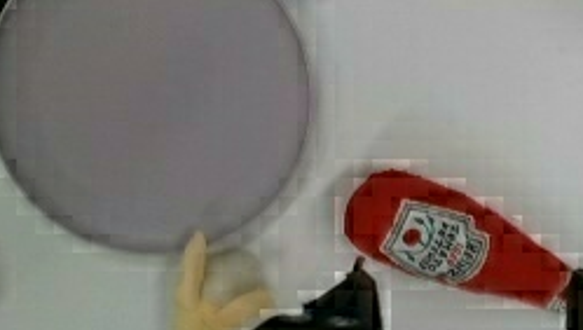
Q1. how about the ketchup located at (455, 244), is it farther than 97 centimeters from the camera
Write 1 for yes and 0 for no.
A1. 0

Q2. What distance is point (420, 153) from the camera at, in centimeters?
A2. 55.3 centimeters from the camera.

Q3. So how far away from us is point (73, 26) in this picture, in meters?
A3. Its depth is about 0.543 meters.

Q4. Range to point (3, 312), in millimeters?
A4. Point (3, 312) sits about 580 millimeters away.

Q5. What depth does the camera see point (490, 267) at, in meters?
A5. That's 0.523 meters.

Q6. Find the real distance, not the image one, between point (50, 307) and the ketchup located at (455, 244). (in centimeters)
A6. Around 31.8 centimeters.

